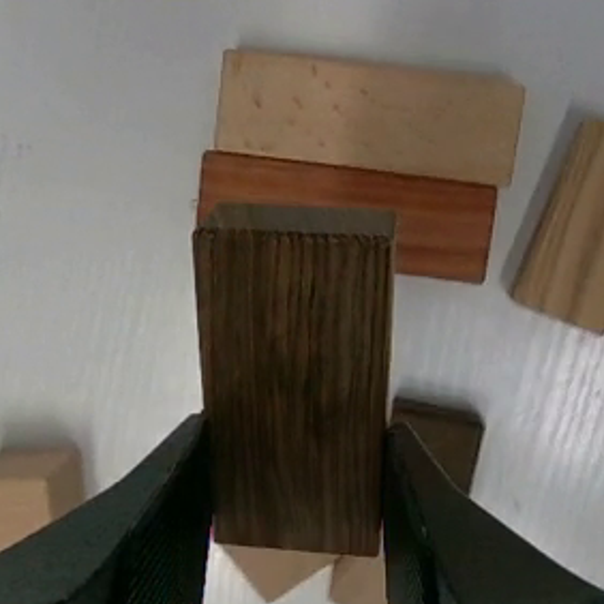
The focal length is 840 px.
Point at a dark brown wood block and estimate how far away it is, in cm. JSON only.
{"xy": [294, 283], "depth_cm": 12.3}
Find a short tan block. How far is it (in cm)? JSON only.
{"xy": [22, 489], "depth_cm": 25.7}
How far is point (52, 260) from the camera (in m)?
0.273
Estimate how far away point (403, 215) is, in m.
0.249
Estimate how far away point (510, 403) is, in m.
0.273
